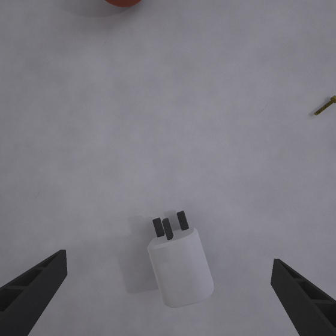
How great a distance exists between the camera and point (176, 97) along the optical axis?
0.667 feet

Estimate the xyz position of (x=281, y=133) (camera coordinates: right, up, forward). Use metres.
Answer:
(0.097, 0.029, 0.189)

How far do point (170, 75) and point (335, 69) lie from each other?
0.138m

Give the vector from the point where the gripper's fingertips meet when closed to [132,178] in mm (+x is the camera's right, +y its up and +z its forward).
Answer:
(-34, 38, 99)

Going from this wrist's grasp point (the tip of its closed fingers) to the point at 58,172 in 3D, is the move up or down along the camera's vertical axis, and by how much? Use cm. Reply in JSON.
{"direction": "up", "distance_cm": 4.4}

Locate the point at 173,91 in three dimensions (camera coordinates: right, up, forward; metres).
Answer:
(0.005, 0.070, 0.204)

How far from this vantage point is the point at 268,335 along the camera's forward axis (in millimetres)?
186

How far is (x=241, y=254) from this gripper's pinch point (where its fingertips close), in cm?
10.7

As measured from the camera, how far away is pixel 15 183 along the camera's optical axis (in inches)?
8.85

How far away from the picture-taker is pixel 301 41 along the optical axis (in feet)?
0.620

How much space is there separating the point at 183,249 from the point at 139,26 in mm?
203

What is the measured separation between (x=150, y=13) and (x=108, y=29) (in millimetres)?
43

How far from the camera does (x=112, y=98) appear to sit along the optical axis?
0.696ft

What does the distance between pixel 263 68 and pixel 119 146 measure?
146 millimetres

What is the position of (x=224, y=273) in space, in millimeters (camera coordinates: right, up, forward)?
(49, -92, 193)

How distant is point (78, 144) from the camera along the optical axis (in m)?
0.216

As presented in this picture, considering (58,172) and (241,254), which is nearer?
(241,254)

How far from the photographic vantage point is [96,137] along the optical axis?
0.213 meters

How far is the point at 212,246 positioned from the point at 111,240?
0.303ft

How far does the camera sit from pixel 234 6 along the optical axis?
0.198 metres

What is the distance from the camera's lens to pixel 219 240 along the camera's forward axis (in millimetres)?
194

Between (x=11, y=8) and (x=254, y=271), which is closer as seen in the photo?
(x=254, y=271)

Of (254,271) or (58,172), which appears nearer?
(254,271)

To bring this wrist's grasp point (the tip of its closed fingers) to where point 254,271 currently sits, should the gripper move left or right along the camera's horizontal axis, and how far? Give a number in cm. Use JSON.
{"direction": "right", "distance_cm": 7.4}

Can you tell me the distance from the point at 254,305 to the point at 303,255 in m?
0.059
